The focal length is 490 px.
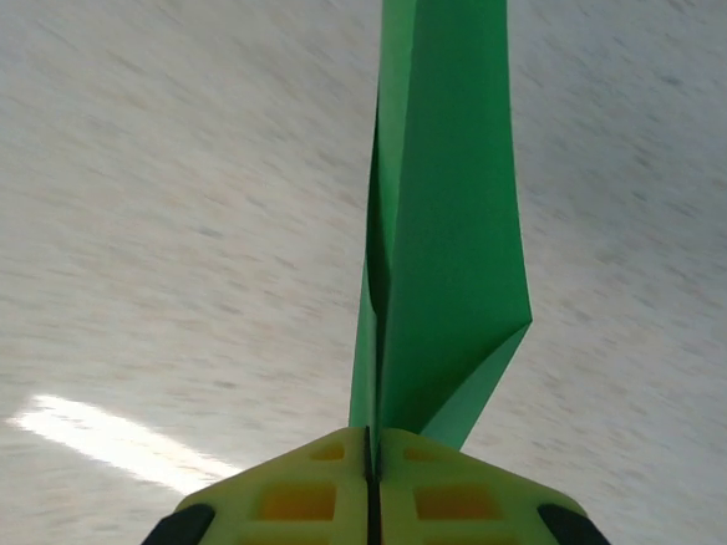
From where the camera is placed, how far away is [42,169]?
0.24 meters

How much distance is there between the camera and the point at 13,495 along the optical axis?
235mm

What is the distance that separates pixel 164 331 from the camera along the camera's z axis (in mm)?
238

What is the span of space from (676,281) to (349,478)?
0.788 feet

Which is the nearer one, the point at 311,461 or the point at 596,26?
the point at 311,461

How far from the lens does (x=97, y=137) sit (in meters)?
0.24

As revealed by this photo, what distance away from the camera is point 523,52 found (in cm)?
24.4

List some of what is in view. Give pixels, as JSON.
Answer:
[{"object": "paper plane", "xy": [446, 218]}]

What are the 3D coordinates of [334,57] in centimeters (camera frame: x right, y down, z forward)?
(-1.5, -10.6, 24.0)

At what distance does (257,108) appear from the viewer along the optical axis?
0.24 m

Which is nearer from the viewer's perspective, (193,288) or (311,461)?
(311,461)

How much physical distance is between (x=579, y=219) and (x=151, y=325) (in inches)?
8.62

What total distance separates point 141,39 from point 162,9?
0.02 meters

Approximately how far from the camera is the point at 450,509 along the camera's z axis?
0.233ft

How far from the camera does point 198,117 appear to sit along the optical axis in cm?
23.8

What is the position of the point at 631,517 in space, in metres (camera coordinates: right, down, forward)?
(0.137, 0.125, 0.245)

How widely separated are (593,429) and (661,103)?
0.558 feet
